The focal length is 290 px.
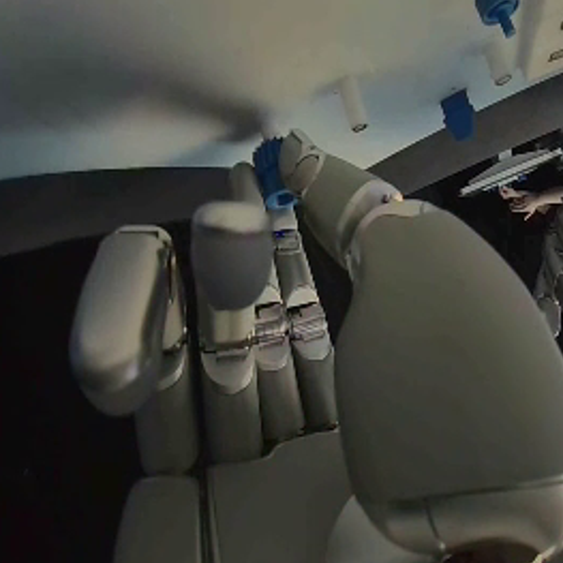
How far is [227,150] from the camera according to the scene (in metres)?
0.139

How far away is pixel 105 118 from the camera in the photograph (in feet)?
0.271

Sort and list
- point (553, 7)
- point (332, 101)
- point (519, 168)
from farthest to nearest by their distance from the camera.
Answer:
point (519, 168)
point (332, 101)
point (553, 7)

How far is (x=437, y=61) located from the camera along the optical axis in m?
0.104

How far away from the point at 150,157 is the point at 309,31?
0.260 ft

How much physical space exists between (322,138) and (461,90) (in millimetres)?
92

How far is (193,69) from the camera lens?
0.078m

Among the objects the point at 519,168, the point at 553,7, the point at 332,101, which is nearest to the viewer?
the point at 553,7

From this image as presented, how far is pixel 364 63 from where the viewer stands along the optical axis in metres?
0.099

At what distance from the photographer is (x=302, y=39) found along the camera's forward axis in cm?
7.9

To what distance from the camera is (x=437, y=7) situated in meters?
0.071

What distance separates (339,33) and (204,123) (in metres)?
0.059

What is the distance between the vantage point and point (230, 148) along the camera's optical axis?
0.138m

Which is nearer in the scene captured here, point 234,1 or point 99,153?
point 234,1

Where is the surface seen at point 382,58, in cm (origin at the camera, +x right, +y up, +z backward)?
(3.8, 7.3, -9.8)

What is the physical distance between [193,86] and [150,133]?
2.7 cm

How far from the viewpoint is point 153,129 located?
10.0 cm

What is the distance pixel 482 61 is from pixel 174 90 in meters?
0.146

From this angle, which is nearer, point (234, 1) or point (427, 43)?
point (234, 1)

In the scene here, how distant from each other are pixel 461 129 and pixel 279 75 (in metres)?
0.120

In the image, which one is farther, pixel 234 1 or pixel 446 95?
pixel 446 95

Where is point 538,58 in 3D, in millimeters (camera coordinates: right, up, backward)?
(129, 95, -91)

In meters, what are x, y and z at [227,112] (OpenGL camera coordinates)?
(-0.023, 0.053, -0.108)
